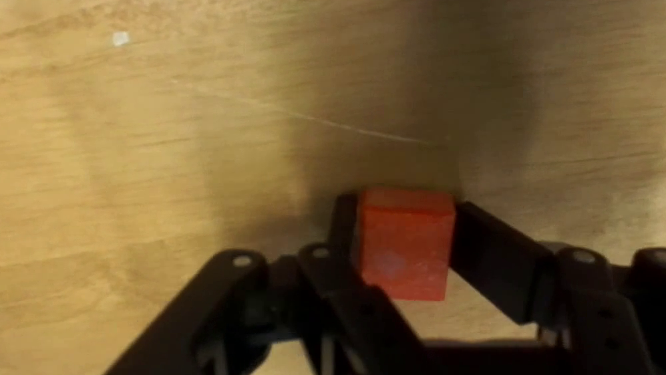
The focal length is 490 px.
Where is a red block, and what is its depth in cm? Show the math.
Pixel: (405, 216)
Opposite edges: (400, 298), (408, 191)
Span in the image = √((408 − 400)² + (298 − 191)²) = 107 px
Physical span ≈ 3.4 cm
Depth = focal length × physical span ÷ span in the image = 490 × 3.4 ÷ 107 = 15.6 cm
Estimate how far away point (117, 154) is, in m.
0.165
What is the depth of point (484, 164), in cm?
15.8
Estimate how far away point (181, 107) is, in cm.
15.7
